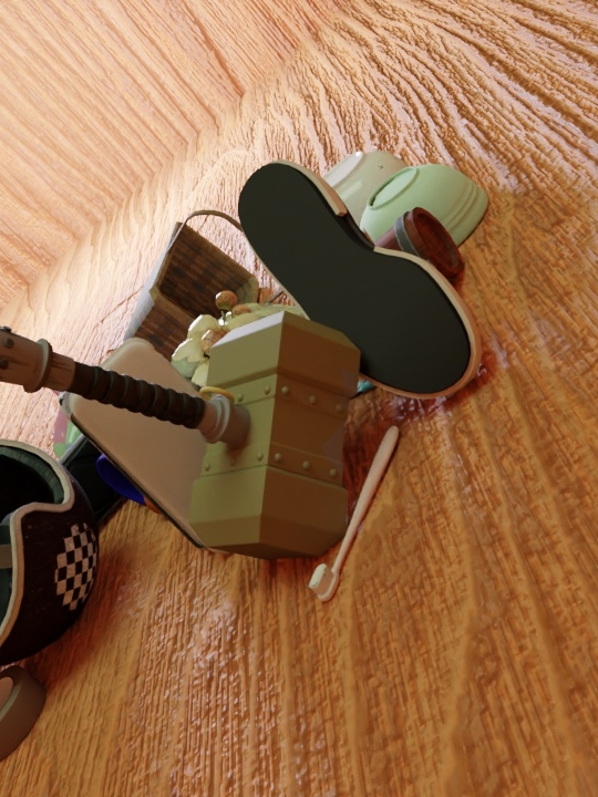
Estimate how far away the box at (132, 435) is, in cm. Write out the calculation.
Edges: (61, 402), (205, 546)
Real size across the line of sight ~ 18.5 cm
Apparent size = sqrt((205 - 61)**2 + (546 - 402)**2) = 204 px
Focal length ~ 1020 px
Distance = focal length * real size / apparent size = 1020 * 18.5 / 204 = 92.5 cm
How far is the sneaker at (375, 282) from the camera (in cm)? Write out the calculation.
Edges: (256, 170), (459, 389)
Real size across the line of sight ~ 27.2 cm
Apparent size = sqrt((459 - 256)**2 + (389 - 170)**2) = 299 px
Distance = focal length * real size / apparent size = 1020 * 27.2 / 299 = 92.8 cm
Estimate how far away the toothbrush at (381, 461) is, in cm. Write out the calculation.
Edges: (392, 425), (317, 599)
Real size across the line of sight ~ 15.0 cm
Apparent size = sqrt((392 - 317)**2 + (599 - 425)**2) = 189 px
Distance = focal length * real size / apparent size = 1020 * 15.0 / 189 = 81.0 cm
